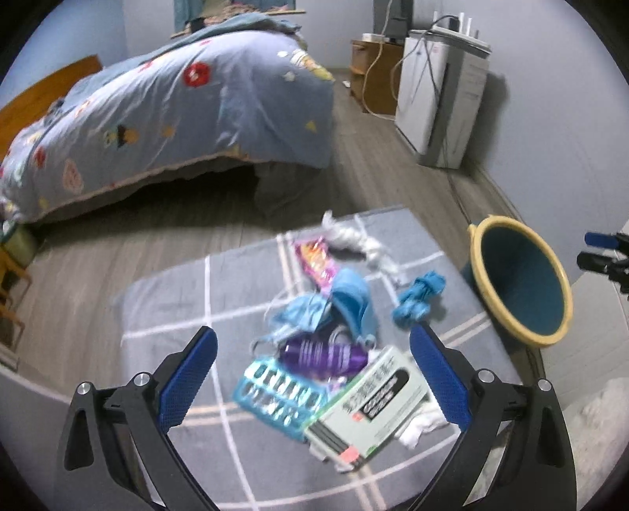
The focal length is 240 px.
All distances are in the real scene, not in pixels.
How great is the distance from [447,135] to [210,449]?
1.175 m

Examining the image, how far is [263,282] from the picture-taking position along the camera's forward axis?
0.327m

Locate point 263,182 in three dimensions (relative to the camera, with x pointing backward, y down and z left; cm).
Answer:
(-69.1, -23.1, 15.4)

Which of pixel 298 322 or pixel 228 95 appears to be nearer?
pixel 298 322

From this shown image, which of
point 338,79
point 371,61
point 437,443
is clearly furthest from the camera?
point 338,79

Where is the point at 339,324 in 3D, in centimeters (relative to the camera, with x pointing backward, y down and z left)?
(-29.1, 8.0, -3.0)

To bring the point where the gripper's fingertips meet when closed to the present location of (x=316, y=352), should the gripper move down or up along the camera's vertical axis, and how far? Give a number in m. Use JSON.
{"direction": "down", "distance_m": 0.063}

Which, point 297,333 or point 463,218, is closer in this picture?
point 297,333

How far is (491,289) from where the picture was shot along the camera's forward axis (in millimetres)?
270

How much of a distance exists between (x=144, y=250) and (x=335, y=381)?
73.7 centimetres

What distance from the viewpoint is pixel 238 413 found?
8.79 inches

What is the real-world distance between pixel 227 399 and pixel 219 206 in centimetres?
67.7

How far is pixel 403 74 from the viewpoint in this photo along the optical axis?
865mm

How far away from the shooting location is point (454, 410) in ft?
0.203

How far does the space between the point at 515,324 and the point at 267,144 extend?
622 mm

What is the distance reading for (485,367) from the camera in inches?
9.36

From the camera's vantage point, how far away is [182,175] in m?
0.646

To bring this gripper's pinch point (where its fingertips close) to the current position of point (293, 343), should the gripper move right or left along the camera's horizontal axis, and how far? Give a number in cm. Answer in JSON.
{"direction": "left", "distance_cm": 2.3}

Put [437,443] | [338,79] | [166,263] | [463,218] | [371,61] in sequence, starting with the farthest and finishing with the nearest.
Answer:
[338,79]
[371,61]
[463,218]
[166,263]
[437,443]

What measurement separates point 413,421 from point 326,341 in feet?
0.471

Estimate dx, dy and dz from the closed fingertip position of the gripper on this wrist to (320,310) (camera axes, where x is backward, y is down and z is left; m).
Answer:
(-0.138, 0.022, -0.007)

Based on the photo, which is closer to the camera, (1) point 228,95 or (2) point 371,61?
(1) point 228,95

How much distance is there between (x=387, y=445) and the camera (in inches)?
7.78

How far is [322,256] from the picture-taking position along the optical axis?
1.080 feet

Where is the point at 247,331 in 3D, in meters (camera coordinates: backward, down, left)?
(-0.285, 0.090, 0.084)

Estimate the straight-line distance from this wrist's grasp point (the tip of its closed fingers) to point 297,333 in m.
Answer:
0.128

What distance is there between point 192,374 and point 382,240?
33.5 cm
